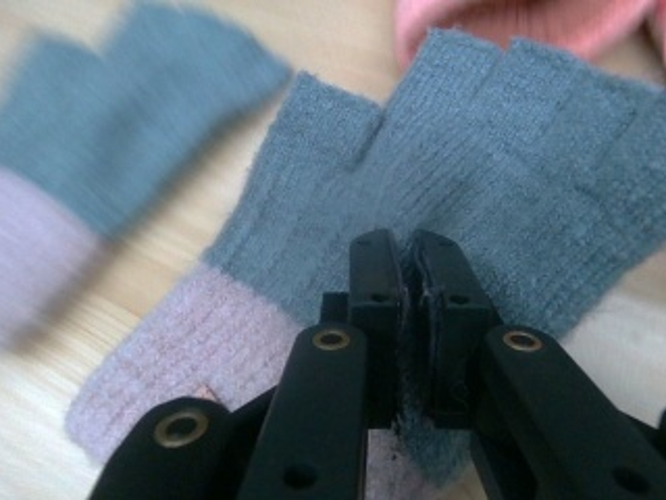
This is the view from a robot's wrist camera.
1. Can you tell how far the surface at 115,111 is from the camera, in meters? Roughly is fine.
Approx. 0.19 meters.
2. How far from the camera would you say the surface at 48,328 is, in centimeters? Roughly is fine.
Approx. 16 centimeters.
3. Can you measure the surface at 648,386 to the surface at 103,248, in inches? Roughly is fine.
Approx. 7 inches.
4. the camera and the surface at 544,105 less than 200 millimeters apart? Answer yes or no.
Yes.
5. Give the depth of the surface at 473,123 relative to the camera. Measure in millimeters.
Approx. 103 millimeters.
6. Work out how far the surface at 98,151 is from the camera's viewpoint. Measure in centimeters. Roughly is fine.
Approx. 18 centimeters.
